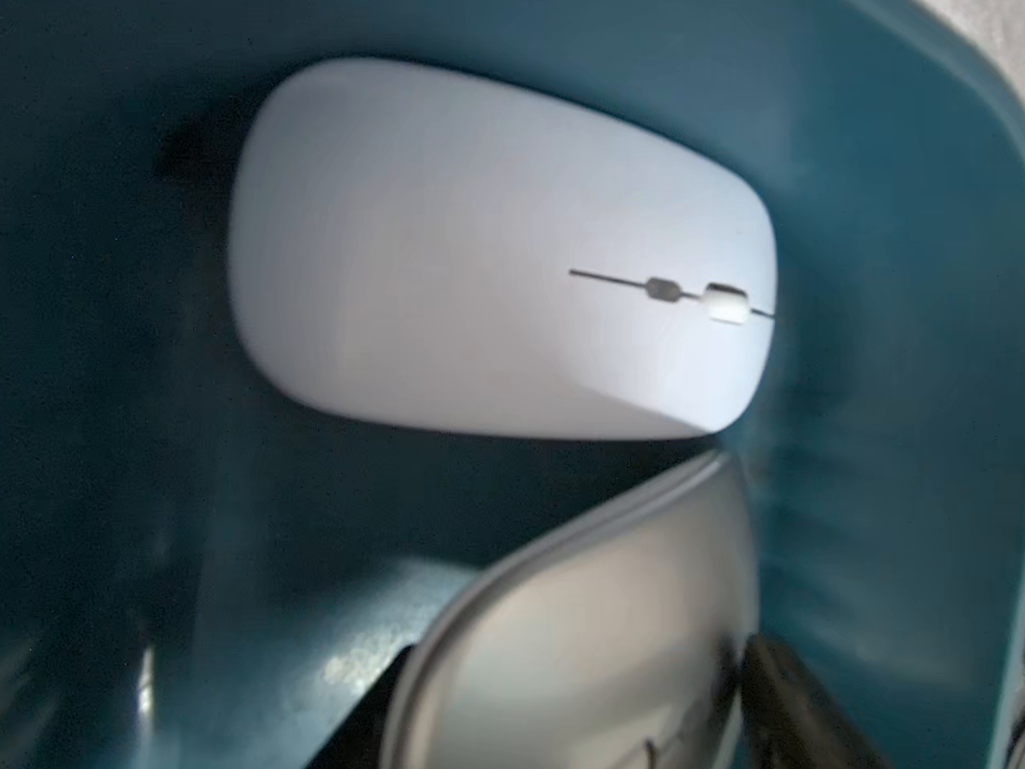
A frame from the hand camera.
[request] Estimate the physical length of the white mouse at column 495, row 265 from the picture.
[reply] 10.5cm
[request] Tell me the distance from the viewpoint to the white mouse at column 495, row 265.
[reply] 9.1cm
